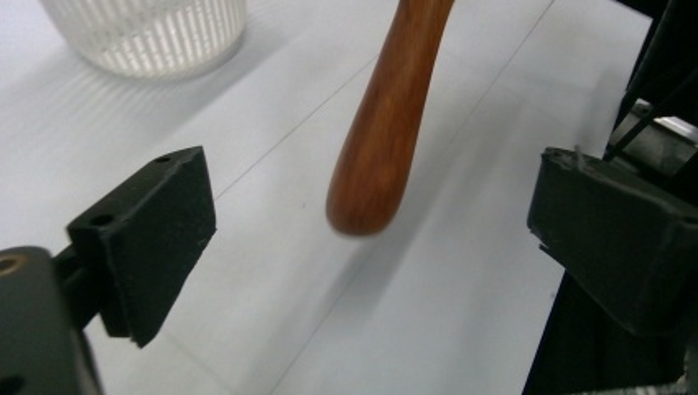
range to pixel <623, 262>: 6.8 cm
viewer distance to pixel <15, 129>: 20.9 cm
depth of pixel <61, 51>: 24.2 cm
range to pixel <609, 280>: 7.0 cm
